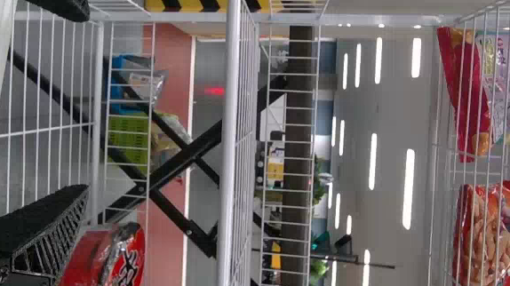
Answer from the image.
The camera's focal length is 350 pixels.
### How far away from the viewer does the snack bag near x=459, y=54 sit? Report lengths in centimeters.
About 43.6 cm from the camera.

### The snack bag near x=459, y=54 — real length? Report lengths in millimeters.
160 mm or so.

